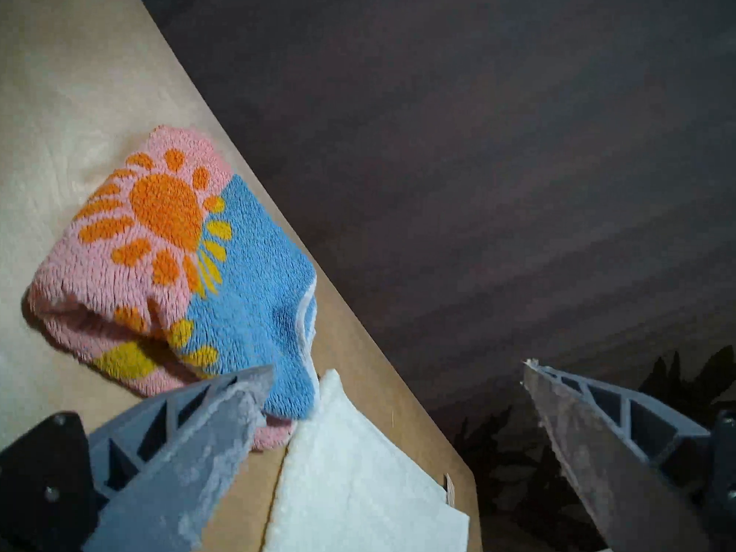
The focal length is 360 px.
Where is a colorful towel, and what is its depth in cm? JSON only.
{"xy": [186, 255], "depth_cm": 17.3}
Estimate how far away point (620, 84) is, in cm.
77.9
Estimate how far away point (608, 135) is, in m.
0.838
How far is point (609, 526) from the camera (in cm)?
6.8
